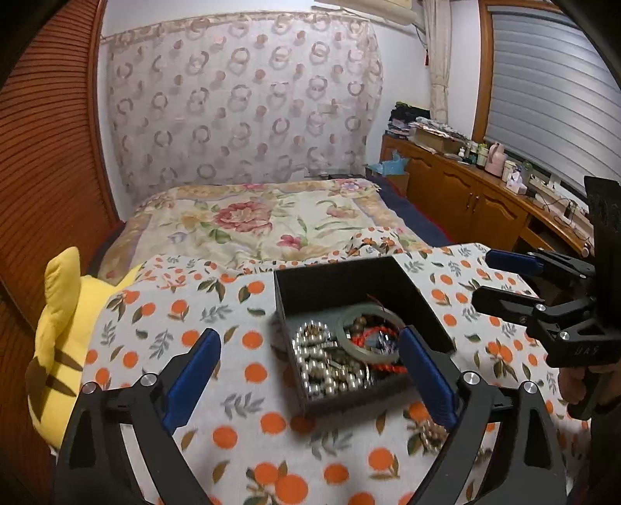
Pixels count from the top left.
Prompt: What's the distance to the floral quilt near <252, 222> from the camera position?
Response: about 974 mm

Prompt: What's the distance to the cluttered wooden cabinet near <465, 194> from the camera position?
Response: about 1265 mm

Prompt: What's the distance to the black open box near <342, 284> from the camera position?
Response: about 248 mm

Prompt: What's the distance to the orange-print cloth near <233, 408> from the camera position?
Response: about 168 mm

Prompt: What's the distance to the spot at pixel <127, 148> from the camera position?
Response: about 1349 mm

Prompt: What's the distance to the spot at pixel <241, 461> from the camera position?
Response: about 132 mm

